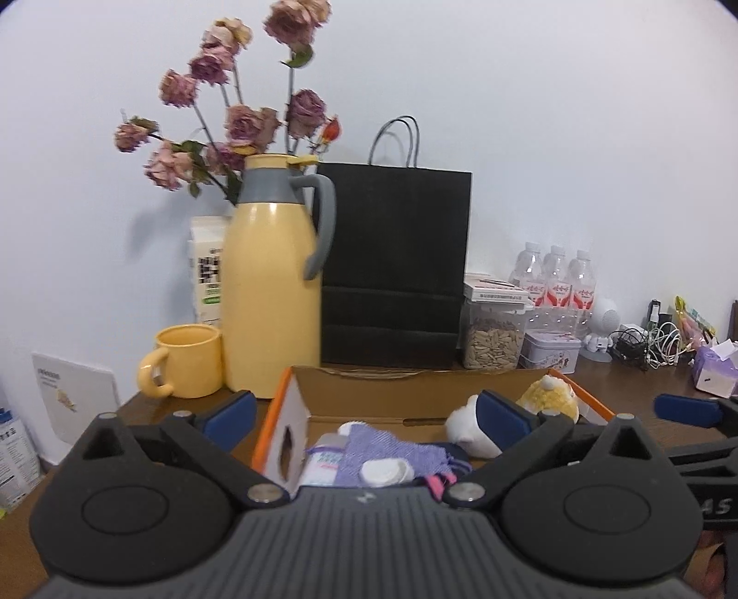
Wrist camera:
### Which is closer to where the photo was taken from, the yellow mug at (187, 362) or the white tube at (323, 463)?
The white tube is in front.

### Guess how far the cardboard box at (415, 385) is from the lens. I need it in centimetres.
That's 38.6 centimetres.

### From the camera's viewpoint, is the black paper bag at (397, 267) closer in than the yellow thermos jug at (272, 286)? Reply YES or NO.
NO

### Is the spot at pixel (419, 296) or the spot at pixel (298, 445) the nearer one?
The spot at pixel (298, 445) is nearer.

